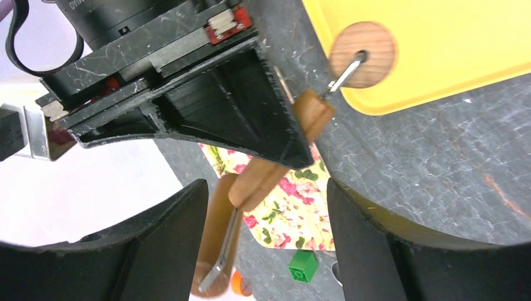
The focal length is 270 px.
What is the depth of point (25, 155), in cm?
14.9
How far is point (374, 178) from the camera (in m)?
0.333
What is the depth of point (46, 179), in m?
0.465
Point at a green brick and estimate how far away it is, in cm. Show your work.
Location: (303, 264)
Edges: (296, 279), (310, 251)
Span in pixels = √((310 − 296)² + (279 − 251)²) = 31 px
Real span ≈ 5.1 cm
Depth = focal length × real span / span in pixels = 270 × 5.1 / 31 = 44.4 cm
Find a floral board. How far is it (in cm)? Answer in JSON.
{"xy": [288, 222], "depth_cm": 45.8}
